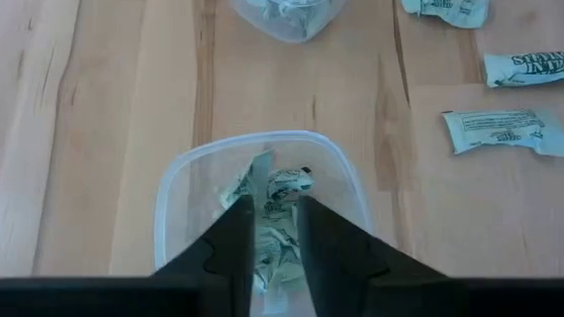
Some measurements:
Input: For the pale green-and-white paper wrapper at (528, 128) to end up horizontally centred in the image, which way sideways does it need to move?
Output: Left.
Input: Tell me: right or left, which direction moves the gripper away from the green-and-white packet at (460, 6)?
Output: Left.
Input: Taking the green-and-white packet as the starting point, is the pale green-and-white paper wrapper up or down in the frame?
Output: Down.
